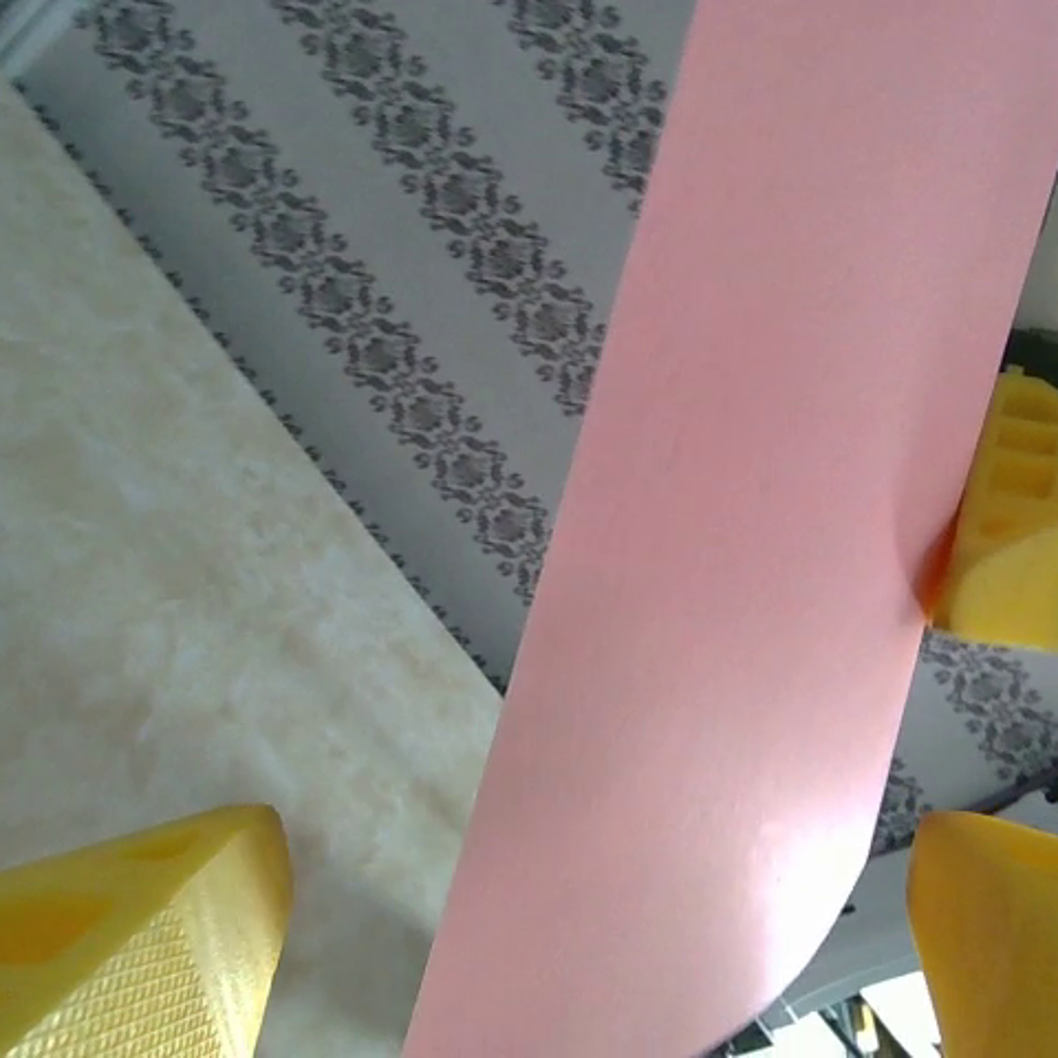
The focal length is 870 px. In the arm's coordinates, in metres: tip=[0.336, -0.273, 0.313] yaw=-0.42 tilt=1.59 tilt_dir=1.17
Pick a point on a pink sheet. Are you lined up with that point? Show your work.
Pink sheet: pixel (638, 792)
Spot straight below the gripper: (519, 897)
Offset right in the picture ≈ 0.004 m
Offset up in the picture ≈ 0.011 m
Picture right, in the arm's axes = (cos(yaw), sin(yaw)) = (cos(-0.42), sin(-0.42)) = (0.913, -0.408)
Picture up, in the arm's axes = (-sin(yaw), cos(yaw)) = (0.408, 0.913)
Move = offset right · picture right + offset up · picture up = 0.004 · (0.913, -0.408) + 0.011 · (0.408, 0.913) = (0.008, 0.008) m
Target = tip + move = (0.336, -0.273) + (0.008, 0.008) = (0.344, -0.265) m
Distance to move = √(0.008² + 0.008²) = 0.011 m
Lined up (within 0.02 m)? 0.011 < 0.02, so yes
